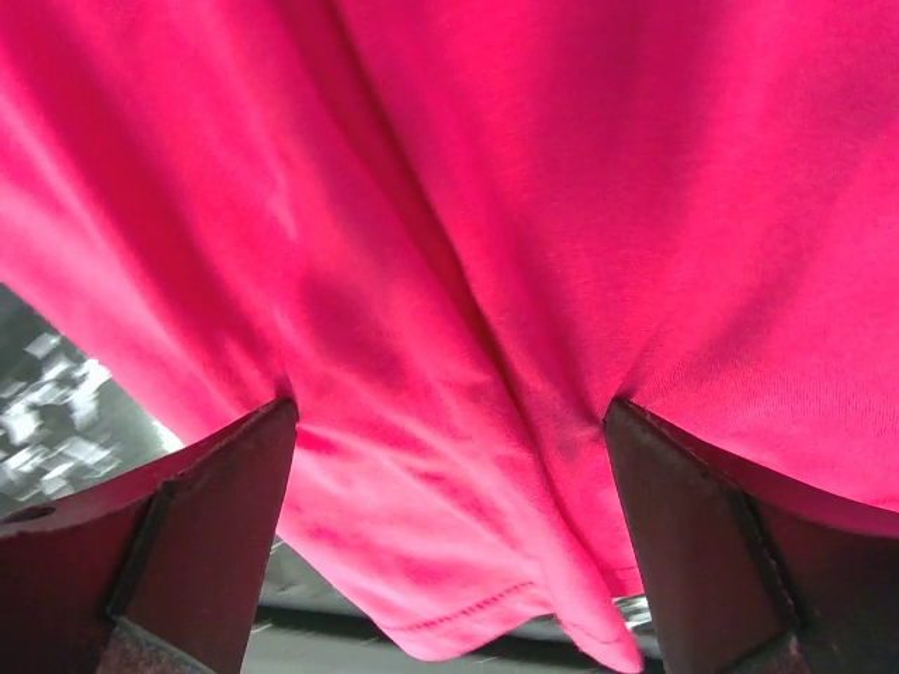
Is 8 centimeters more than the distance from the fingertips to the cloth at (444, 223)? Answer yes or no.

yes

